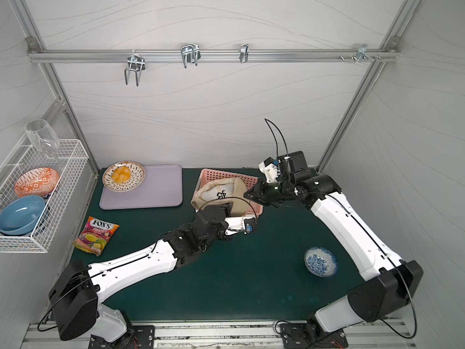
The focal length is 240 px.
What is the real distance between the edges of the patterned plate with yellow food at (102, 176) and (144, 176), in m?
0.20
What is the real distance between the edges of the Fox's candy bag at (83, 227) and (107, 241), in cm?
12.8
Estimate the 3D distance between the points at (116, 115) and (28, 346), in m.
0.87
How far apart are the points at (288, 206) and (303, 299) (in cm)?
38.9
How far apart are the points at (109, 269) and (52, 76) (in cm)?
78.9
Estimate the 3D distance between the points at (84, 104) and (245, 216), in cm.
81.0
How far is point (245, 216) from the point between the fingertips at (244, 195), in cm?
13.5
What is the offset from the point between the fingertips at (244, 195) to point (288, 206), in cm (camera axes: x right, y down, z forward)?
10.3, 2.8, -11.4
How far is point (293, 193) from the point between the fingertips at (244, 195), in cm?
22.4
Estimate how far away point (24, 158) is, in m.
0.72
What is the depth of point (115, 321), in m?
0.58
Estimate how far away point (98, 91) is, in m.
0.94
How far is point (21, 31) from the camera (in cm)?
75.0
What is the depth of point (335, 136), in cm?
110.0
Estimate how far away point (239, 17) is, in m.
0.76
